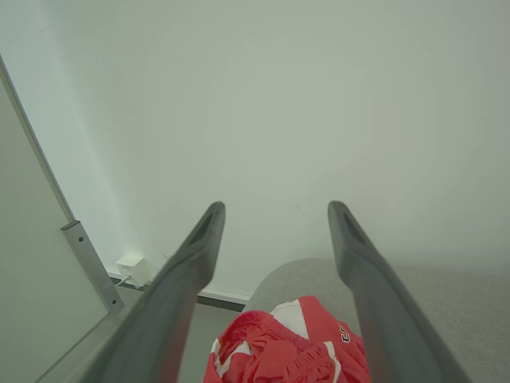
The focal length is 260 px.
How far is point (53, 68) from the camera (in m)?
0.698
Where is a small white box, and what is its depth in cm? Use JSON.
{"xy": [132, 265], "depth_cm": 85.4}
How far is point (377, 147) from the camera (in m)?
0.475
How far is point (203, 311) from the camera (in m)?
0.822
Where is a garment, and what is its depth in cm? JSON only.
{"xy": [290, 344], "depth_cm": 25.3}
